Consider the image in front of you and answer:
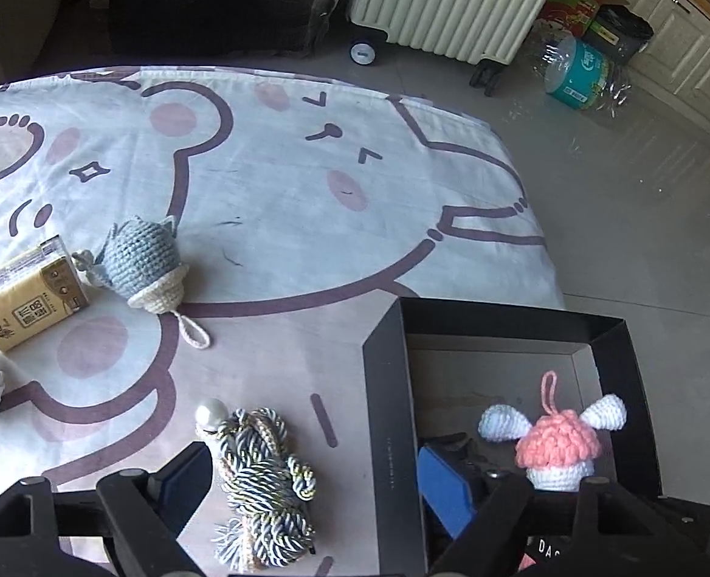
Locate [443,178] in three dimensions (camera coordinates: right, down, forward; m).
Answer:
(0.087, -0.108, 0.431)

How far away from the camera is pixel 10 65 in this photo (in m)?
0.453

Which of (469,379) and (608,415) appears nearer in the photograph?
(608,415)

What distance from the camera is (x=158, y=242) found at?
0.257 meters

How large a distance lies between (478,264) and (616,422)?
0.181 meters

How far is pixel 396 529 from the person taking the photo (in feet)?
0.734

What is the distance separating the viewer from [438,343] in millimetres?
316

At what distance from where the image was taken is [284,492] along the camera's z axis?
222mm

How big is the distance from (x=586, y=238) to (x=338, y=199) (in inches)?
22.30

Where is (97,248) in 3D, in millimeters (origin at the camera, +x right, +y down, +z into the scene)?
(-187, -34, 295)

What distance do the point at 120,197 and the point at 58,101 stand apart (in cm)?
16.6

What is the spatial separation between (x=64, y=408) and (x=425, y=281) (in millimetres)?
276

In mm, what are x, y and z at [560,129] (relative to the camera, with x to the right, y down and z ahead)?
(470, -374, 923)

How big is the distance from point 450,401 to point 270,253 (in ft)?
0.548

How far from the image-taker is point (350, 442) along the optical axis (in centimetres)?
27.5

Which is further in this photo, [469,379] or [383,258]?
[383,258]

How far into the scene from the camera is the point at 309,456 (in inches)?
10.35

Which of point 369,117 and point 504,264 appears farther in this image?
point 369,117

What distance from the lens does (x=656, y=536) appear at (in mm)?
63

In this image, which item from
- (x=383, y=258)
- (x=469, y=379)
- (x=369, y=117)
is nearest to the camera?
(x=469, y=379)

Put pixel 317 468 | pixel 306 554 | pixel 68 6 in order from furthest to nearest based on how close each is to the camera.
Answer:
pixel 68 6 > pixel 317 468 > pixel 306 554

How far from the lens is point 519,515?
0.077m

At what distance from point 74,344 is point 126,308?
0.044 metres
